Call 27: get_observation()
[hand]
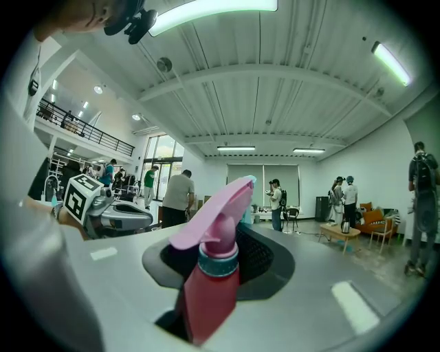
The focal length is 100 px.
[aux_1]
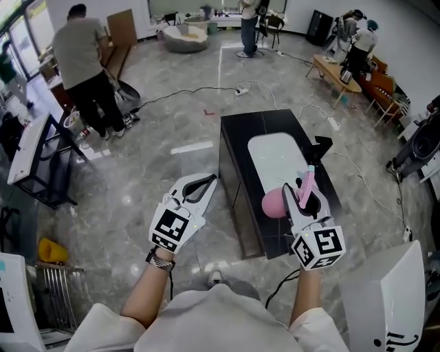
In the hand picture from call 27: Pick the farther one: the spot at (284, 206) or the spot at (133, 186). spot at (133, 186)
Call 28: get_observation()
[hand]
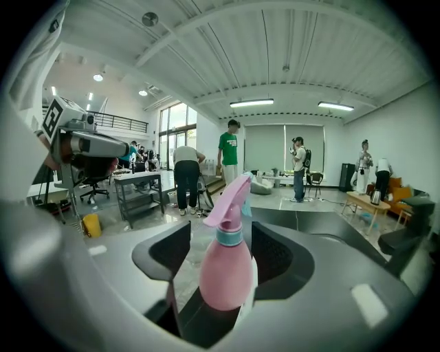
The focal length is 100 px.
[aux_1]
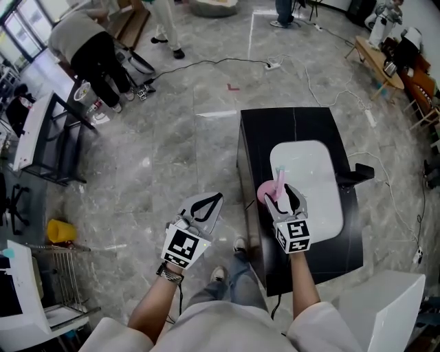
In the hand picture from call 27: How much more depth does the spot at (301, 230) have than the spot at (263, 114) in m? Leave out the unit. 0.58
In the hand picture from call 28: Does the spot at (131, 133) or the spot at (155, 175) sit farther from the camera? spot at (131, 133)
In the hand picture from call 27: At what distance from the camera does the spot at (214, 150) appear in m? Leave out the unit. 4.49
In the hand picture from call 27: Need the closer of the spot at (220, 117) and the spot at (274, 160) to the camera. spot at (220, 117)
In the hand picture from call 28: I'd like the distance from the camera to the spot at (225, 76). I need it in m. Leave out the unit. 1.87
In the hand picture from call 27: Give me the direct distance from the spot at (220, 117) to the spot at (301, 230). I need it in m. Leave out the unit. 4.17
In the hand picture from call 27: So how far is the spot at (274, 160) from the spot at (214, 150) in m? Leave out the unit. 2.83
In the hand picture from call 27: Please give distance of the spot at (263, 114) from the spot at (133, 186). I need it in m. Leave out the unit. 7.53
